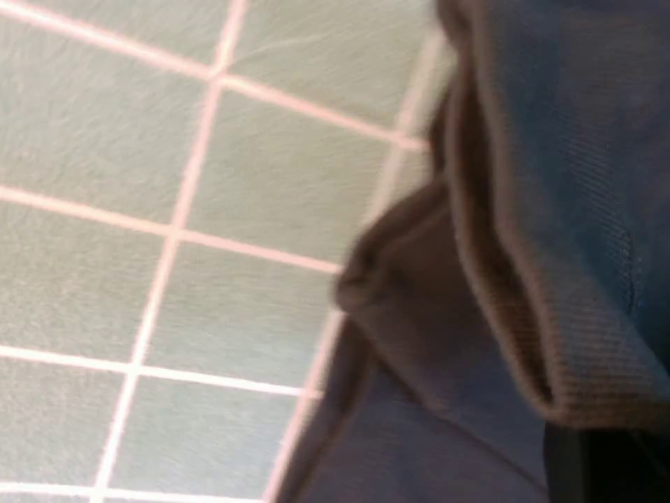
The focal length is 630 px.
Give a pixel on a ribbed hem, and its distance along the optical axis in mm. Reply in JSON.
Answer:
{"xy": [585, 370], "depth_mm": 98}

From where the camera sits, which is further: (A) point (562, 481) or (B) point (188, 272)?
(B) point (188, 272)

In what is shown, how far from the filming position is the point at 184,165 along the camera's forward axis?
0.159 meters

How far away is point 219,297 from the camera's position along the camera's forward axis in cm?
17.3

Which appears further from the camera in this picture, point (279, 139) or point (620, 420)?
point (279, 139)

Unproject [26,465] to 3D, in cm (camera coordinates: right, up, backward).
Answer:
(-8.1, -5.6, -17.1)

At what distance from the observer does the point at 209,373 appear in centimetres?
17.9

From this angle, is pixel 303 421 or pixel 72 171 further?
pixel 303 421

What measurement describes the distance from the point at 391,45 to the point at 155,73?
6.0cm

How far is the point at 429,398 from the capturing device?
0.210 m

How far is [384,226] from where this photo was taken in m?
0.175

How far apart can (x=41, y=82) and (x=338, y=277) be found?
0.286 ft

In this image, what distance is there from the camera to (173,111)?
15.4 cm

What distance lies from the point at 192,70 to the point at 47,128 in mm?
35

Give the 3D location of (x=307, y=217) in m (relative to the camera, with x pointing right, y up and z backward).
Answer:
(-0.008, 0.009, -0.173)

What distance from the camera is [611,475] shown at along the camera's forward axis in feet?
0.272

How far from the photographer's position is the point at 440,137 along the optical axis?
0.572ft
